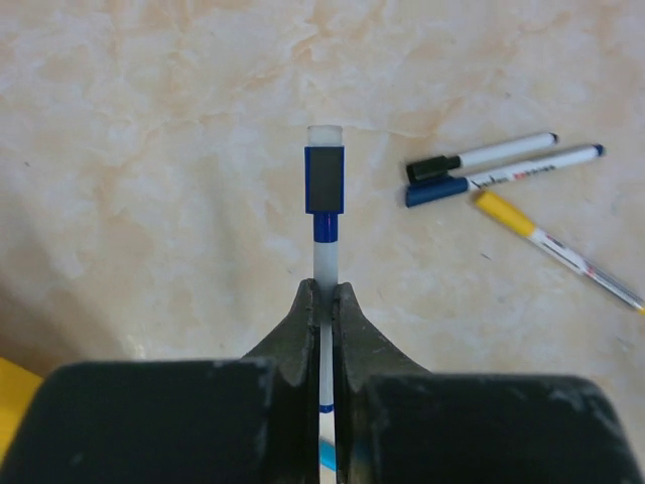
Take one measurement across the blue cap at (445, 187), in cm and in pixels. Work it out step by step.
Physical size ≈ 4.1 cm
Edges: (406, 197), (468, 182)
Size in pixels = sqrt((468 - 406)^2 + (197 - 182)^2) = 64 px
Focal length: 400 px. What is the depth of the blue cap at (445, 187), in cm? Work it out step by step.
Distance = focal length * physical size / size in pixels = 400 * 4.1 / 64 = 25.6 cm
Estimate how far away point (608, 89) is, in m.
0.27
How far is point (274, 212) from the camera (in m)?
0.25
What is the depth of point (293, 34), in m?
0.25
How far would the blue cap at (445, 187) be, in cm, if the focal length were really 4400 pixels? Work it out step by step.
Distance = focal length * physical size / size in pixels = 4400 * 4.1 / 64 = 281.9 cm
